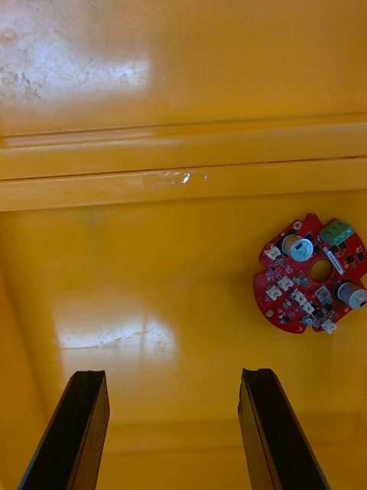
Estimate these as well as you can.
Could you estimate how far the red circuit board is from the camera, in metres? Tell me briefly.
It's about 0.227 m away.
